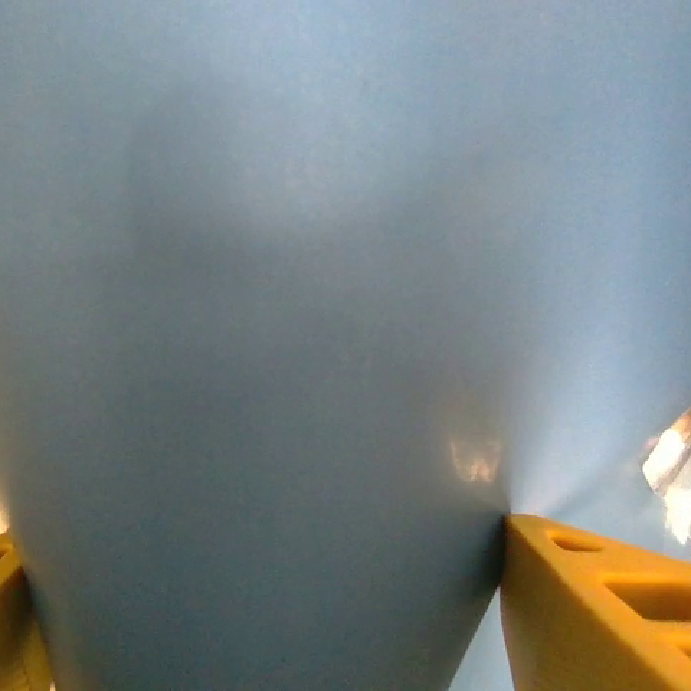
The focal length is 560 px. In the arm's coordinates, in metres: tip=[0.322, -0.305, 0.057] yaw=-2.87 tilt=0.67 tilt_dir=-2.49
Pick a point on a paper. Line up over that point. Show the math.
Paper: pixel (290, 288)
Where the gripper would land: (273, 546)
Gap right in the picture ≈ -0.012 m (measured in the arm's xy plane; from this camera angle, the point appears right of the landing spot)
Gap up in the picture ≈ 0.046 m
Picture right, in the arm's axes = (cos(yaw), sin(yaw)) = (cos(-2.87), sin(-2.87)) = (-0.963, -0.268)
Picture up, in the arm's axes = (-sin(yaw), cos(yaw)) = (0.268, -0.963)
Move = gap right · picture right + gap up · picture up = -0.012 · (-0.963, -0.268) + 0.046 · (0.268, -0.963) = (0.024, -0.041) m
Target = tip + move = (0.322, -0.305) + (0.024, -0.041) = (0.346, -0.346) m
Length of the move = √(0.024² + (-0.041)²) = 0.048 m
Lined up before moving (within 0.02 m)? 0.048 ≥ 0.02, so no
